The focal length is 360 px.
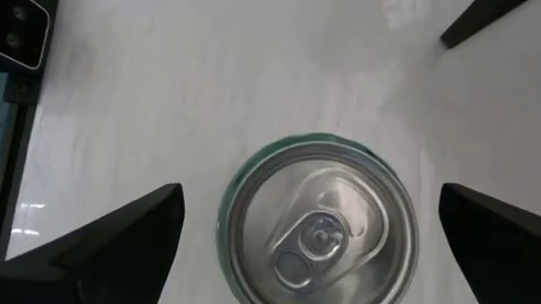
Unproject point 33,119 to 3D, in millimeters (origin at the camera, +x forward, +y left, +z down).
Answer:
(241, 160, -22)

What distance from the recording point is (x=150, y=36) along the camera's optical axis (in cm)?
24.7

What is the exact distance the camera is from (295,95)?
23.5 centimetres

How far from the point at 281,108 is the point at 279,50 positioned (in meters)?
0.041

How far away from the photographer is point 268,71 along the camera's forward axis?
239 mm

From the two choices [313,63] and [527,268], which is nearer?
[527,268]

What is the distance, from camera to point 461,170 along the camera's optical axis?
222 millimetres

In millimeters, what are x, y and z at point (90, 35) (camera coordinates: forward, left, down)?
(249, 126, -82)

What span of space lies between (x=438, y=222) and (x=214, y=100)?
16.3 cm

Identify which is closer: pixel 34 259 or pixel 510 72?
pixel 34 259

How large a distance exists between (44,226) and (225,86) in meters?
0.147

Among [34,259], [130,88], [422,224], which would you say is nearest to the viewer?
[34,259]

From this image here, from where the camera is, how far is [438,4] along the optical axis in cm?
23.9

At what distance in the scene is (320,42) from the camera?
0.786ft

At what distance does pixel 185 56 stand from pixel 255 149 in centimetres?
8.1

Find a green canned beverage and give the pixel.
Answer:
(318, 238)

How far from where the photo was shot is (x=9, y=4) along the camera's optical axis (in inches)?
8.18

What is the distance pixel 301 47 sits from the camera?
240 mm
